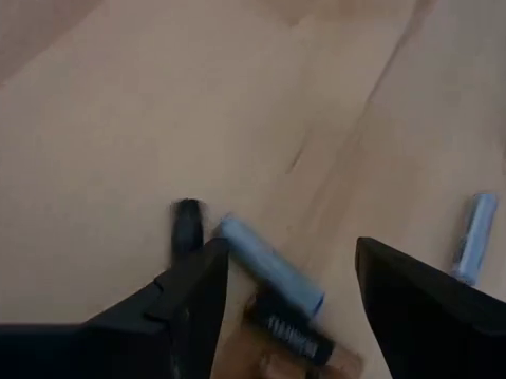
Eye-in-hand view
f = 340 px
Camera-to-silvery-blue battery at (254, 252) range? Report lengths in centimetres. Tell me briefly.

11.2 centimeters or so.

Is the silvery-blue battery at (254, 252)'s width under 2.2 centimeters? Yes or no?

yes

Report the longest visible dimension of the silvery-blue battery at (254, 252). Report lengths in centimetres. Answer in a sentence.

My estimate is 4.3 centimeters.

